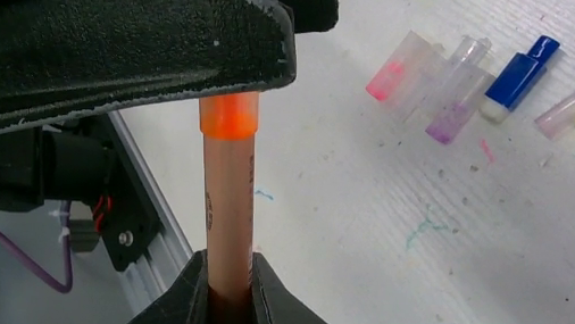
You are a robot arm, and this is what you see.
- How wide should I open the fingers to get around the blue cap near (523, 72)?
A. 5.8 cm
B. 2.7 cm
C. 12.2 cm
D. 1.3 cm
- D. 1.3 cm
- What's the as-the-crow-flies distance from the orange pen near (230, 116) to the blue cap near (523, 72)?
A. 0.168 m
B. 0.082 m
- A. 0.168 m
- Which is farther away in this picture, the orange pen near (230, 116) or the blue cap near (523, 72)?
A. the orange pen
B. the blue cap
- B. the blue cap
